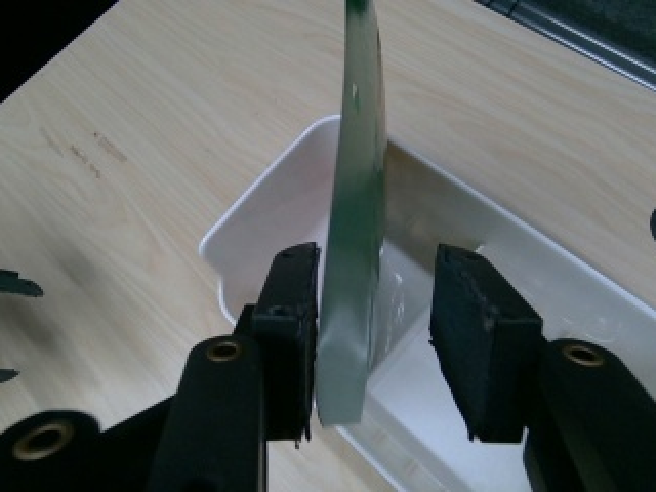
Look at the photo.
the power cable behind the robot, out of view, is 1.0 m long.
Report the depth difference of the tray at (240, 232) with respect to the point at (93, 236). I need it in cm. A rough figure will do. -11
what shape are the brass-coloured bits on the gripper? round, like rings
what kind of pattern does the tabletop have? it has a light wood grain with a few small brownish marks.
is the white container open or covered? open, no lid on it
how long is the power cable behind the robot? 1.0 m
